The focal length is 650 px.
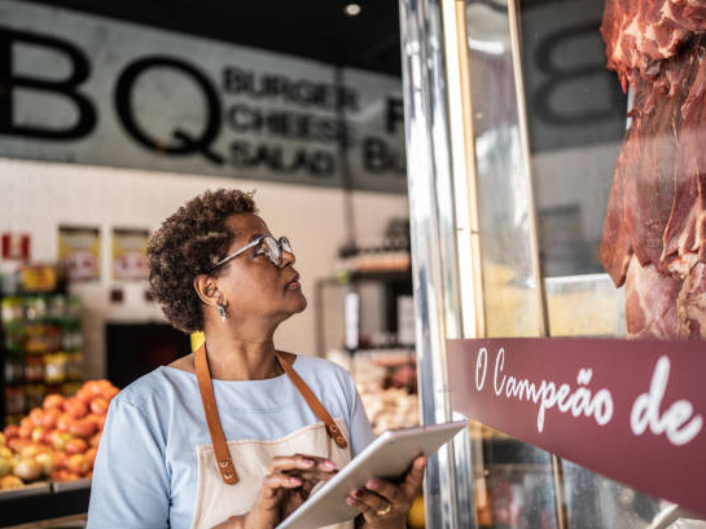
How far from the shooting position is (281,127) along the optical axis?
6.82 meters

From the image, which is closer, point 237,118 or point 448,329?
point 448,329

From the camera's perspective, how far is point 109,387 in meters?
3.23

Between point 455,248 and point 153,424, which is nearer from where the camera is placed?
point 153,424

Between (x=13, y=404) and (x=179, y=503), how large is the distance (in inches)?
180

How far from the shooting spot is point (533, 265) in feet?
6.65

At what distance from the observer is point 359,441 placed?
1721mm

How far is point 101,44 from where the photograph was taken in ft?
19.3

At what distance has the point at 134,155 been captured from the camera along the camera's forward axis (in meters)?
6.01

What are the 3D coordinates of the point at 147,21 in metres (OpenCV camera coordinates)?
(-1.91, -2.26, 6.07)

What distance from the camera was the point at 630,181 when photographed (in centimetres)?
151

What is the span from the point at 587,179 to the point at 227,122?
16.3ft

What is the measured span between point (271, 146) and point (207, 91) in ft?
2.73

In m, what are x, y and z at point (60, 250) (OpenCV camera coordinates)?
(-2.64, -0.13, 5.91)

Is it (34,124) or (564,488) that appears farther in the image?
(34,124)

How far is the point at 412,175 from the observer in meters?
2.33

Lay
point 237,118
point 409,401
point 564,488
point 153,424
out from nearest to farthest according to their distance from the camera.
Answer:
point 153,424 → point 564,488 → point 409,401 → point 237,118

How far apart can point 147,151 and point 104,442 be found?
503 centimetres

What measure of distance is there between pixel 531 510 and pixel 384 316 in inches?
217

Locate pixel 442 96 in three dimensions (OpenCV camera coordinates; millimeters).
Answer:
(314, -592, 2290)

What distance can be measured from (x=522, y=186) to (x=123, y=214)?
4.95m

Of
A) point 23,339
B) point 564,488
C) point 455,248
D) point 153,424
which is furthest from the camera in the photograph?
point 23,339

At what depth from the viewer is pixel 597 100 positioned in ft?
6.01
